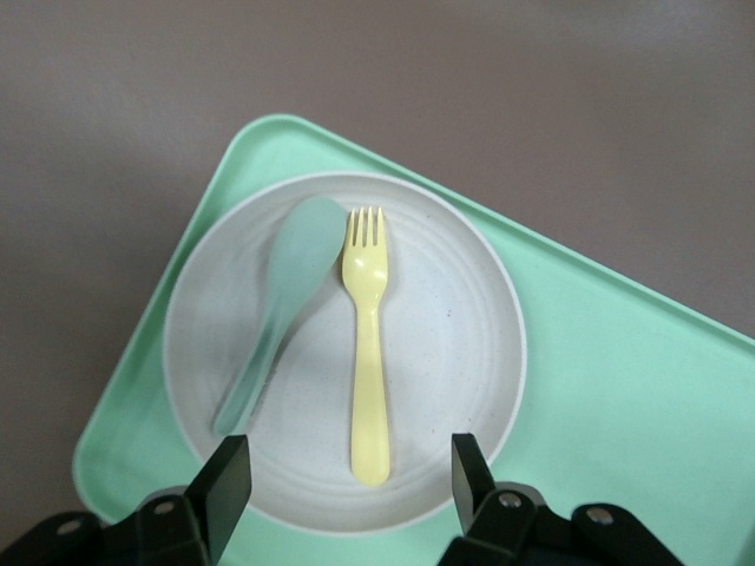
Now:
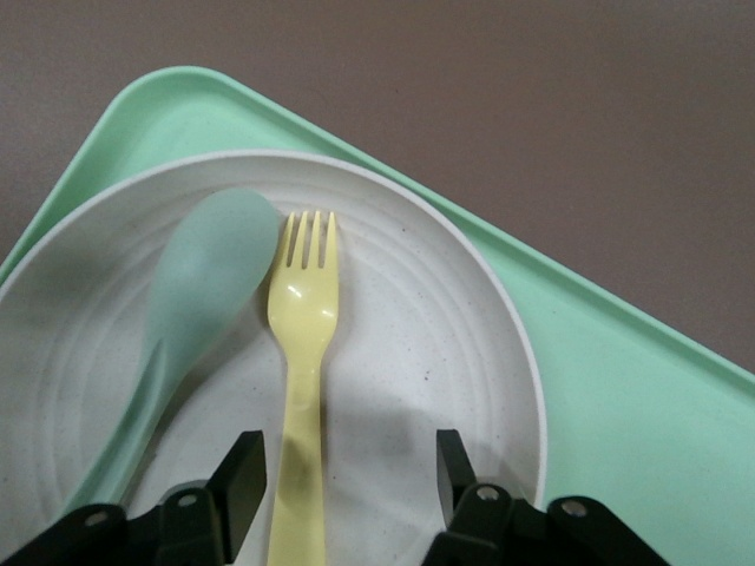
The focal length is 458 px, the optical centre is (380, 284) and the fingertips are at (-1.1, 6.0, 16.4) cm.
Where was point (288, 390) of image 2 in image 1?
[358, 328]
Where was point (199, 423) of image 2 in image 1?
[302, 350]
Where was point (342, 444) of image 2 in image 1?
[395, 360]
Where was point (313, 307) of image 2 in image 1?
[371, 271]
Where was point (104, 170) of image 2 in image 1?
[227, 189]
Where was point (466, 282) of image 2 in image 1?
[472, 249]
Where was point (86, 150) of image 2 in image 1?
[217, 178]
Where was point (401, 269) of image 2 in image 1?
[428, 243]
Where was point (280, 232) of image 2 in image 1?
[347, 223]
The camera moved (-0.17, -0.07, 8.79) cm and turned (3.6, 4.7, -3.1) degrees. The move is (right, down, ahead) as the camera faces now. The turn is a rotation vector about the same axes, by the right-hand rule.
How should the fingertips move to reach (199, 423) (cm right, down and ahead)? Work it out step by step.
Match in image 1: (302, 350)
Lens distortion: small
With the camera's turn undone = (302, 350) rotated by (-3.6, -4.7, 3.1) degrees = (257, 376)
Shift in x = 257 - 199 = 58 px
Pixels from centre = 257 - 380 = -123 px
Depth = (focal length * move right - pixels from centre * move ahead) / shift = (458 * (-0.17) - (-123) * 8.79) / 58 = (-77.86 - (-1081.17)) / 58 = 1003.31 / 58 = 17.3 cm
Right of the camera = (x - centre x) * depth / focal length = (199 - 380) * 17.3 / 458 = -6.8 cm
Down from the camera = (y - centre y) * depth / focal length = (423 - 284) * 17.3 / 458 = 5.3 cm
From the fingertips = (right, down, depth) - fingertips = (-6.8, 5.3, 17.3) - (-1.1, 6.0, 16.4) = (-5.7, -0.7, 0.9) cm
Would the fingertips close on that exact spot? no
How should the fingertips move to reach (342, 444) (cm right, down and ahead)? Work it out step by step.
Match in image 1: (395, 360)
Lens distortion: small
With the camera's turn undone = (395, 360) rotated by (-3.6, -4.7, 3.1) degrees = (352, 390)
Shift in y = 390 - 444 = -54 px
Pixels from centre = 390 - 284 = 106 px
Depth = (focal length * move down - pixels from centre * move ahead) / shift = (458 * (-0.07) - 106 * 8.79) / (-54) = (-32.06 - 931.74) / (-54) = -963.8 / (-54) = 17.8 cm
Right of the camera = (x - centre x) * depth / focal length = (342 - 380) * 17.8 / 458 = -1.5 cm
Down from the camera = (y - centre y) * depth / focal length = (444 - 284) * 17.8 / 458 = 6.2 cm
From the fingertips = (right, down, depth) - fingertips = (-1.5, 6.2, 17.8) - (-1.1, 6.0, 16.4) = (-0.4, 0.2, 1.4) cm
Would the fingertips close on that exact spot? maybe
